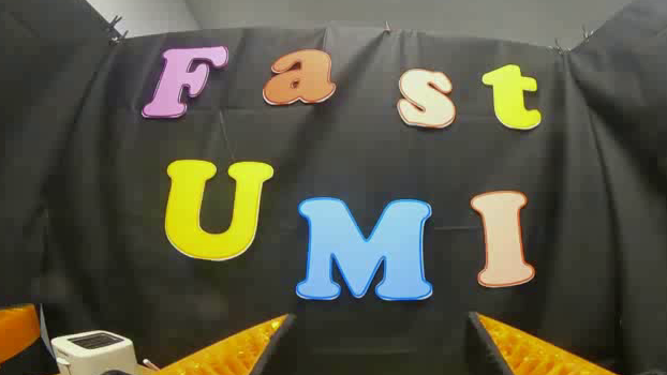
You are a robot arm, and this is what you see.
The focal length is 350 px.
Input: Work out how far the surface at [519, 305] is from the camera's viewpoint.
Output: around 80.0 cm
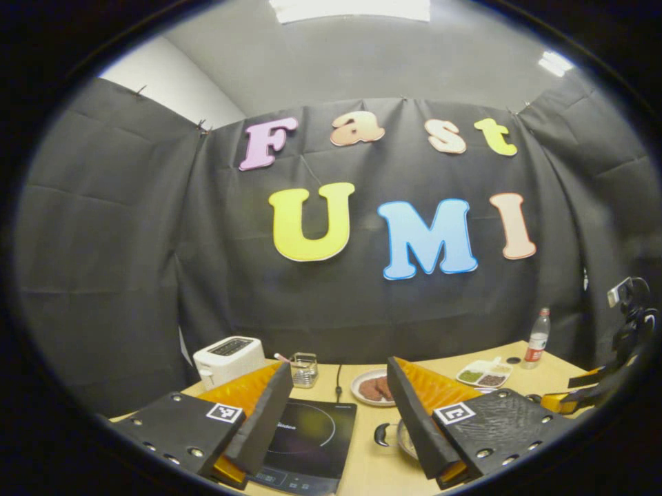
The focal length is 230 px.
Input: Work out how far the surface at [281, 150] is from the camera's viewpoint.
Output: around 93.1 cm
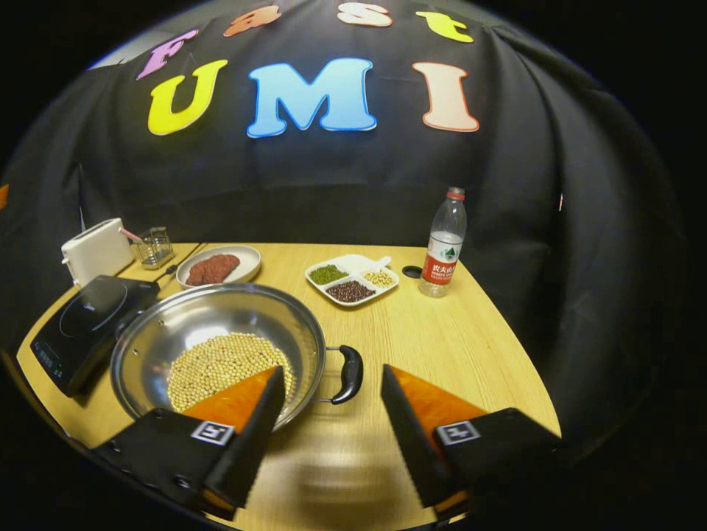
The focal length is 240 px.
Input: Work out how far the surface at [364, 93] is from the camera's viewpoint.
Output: around 48.3 cm
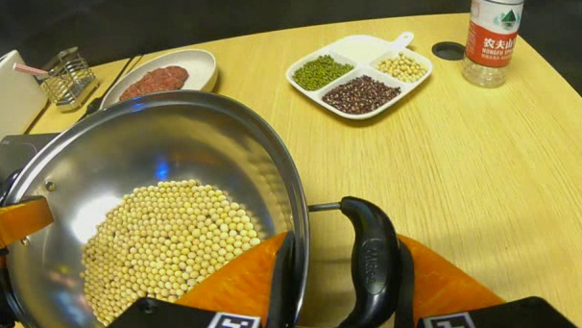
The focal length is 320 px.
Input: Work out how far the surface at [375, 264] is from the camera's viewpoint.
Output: around 10.6 cm
